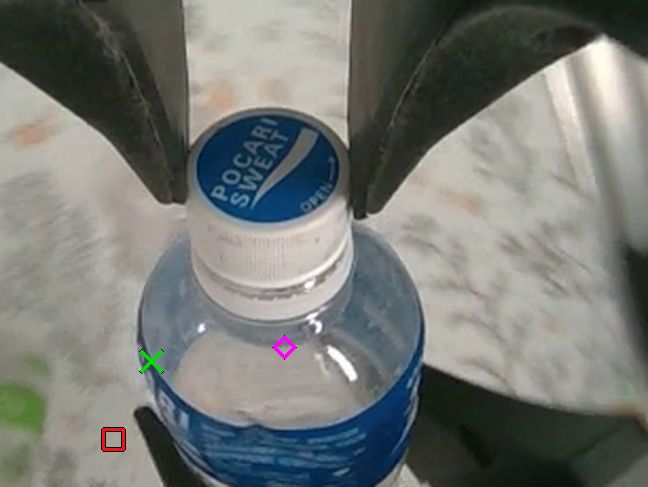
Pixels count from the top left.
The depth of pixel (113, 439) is 47.4 centimetres.
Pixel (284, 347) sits 16.5 centimetres from the camera.
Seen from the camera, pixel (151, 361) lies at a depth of 17.3 centimetres.
